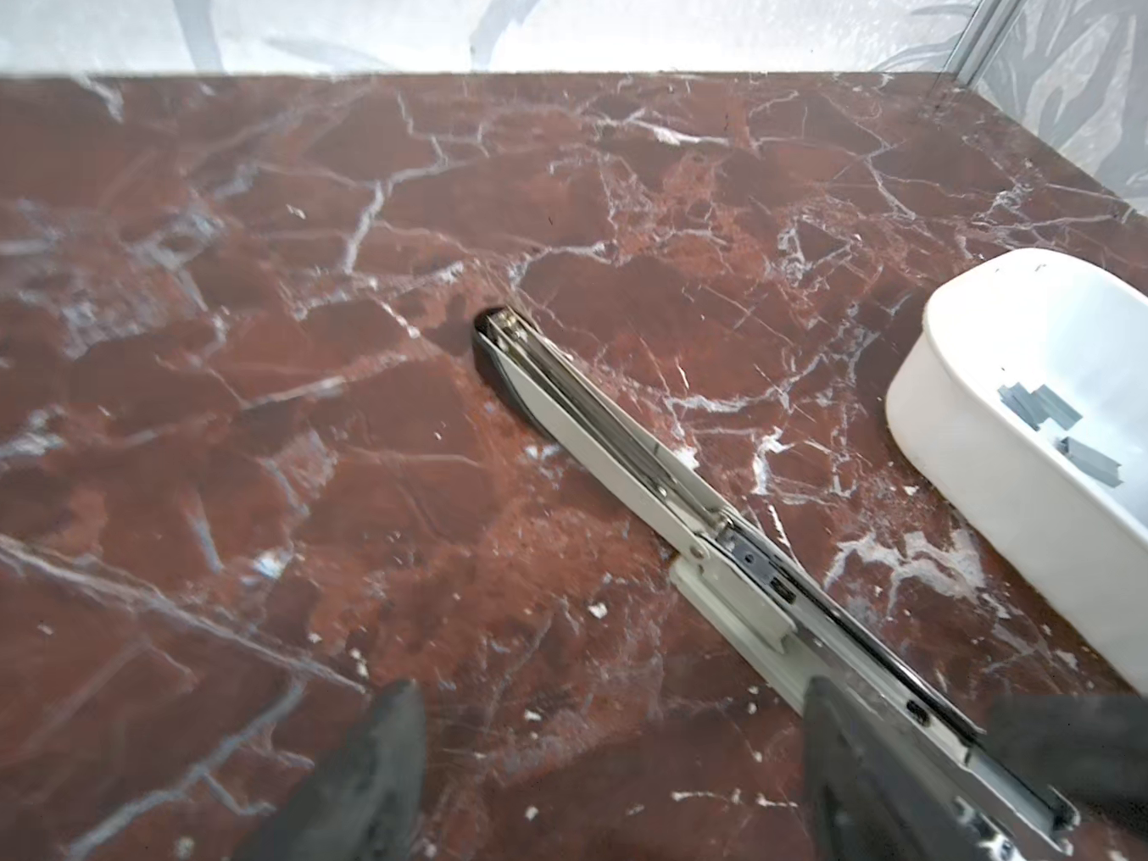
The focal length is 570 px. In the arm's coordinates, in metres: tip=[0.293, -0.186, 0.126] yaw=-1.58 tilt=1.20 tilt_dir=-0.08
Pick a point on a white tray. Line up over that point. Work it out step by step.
White tray: pixel (1033, 551)
Going straight down, the gripper lands at: (536, 820)
Offset right in the picture: about 0.209 m
Offset up in the picture: about 0.090 m
Picture right, in the arm's axes = (cos(yaw), sin(yaw)) = (cos(-1.58), sin(-1.58)) = (-0.009, -1.000)
Picture up, in the arm's axes = (-sin(yaw), cos(yaw)) = (1.000, -0.009)
Move = offset right * picture right + offset up * picture up = 0.209 * (-0.009, -1.000) + 0.090 * (1.000, -0.009) = (0.088, -0.210) m
Target = tip + move = (0.293, -0.186) + (0.088, -0.210) = (0.381, -0.396) m
Length of the move = sqrt(0.088^2 + (-0.210)^2) = 0.228 m
Lined up already (within 0.02 m)? 0.228 >= 0.02, so no
